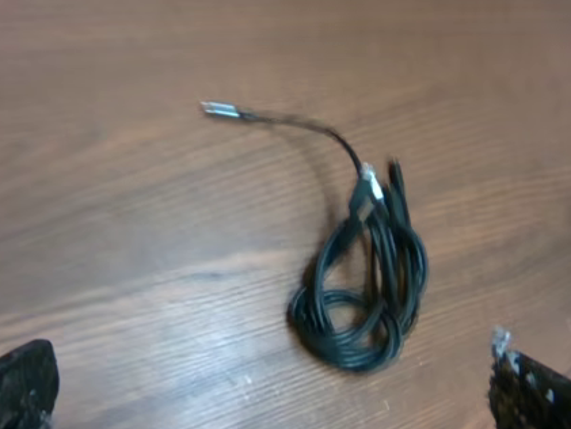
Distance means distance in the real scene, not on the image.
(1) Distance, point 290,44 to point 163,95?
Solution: roughly 14.7 cm
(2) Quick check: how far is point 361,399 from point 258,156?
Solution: Somewhere around 19.8 cm.
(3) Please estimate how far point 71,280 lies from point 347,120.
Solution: Approximately 26.8 cm.
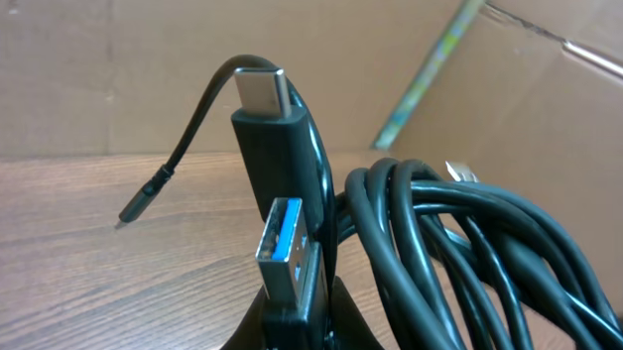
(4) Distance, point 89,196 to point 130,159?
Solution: roughly 10.8 cm
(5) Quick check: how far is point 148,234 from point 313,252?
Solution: Somewhere around 46.3 cm.
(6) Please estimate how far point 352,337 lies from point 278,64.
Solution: Approximately 60.7 cm.
